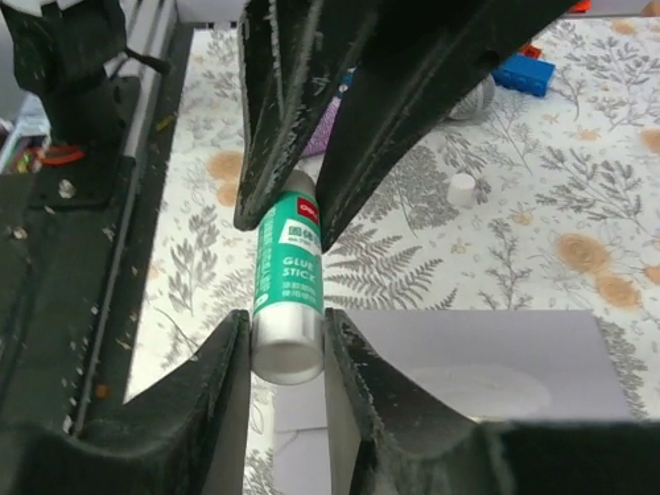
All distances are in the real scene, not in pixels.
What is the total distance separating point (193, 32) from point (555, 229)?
0.477m

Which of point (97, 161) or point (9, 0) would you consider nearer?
point (9, 0)

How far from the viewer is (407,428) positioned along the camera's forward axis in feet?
0.243

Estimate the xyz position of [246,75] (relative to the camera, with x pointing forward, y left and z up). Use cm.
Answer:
(19.3, 2.9, 5.8)

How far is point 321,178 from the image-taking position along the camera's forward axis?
194mm

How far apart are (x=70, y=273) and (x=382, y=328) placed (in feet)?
0.781

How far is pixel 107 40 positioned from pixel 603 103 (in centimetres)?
47.8

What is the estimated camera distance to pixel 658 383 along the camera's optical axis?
1.248ft

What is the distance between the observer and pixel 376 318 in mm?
407

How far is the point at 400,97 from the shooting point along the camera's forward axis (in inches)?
6.65

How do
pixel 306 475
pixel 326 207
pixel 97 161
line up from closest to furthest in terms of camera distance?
pixel 326 207 → pixel 306 475 → pixel 97 161

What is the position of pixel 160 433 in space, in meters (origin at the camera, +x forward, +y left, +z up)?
(0.069, 0.021, -0.023)

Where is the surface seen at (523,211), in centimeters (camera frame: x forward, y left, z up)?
(48.5, -15.9, 2.9)

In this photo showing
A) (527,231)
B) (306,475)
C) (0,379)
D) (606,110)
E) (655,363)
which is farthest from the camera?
(606,110)

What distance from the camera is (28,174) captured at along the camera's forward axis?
19.45 inches

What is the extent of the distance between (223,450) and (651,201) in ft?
1.676

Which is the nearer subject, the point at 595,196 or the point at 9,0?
the point at 9,0

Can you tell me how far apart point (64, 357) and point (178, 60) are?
0.391 meters

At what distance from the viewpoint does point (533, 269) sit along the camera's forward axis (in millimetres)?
442

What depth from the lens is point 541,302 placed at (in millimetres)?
421

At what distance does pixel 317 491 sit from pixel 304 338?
0.220 meters

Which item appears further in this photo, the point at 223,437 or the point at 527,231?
the point at 527,231

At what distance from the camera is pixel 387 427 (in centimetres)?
7.4
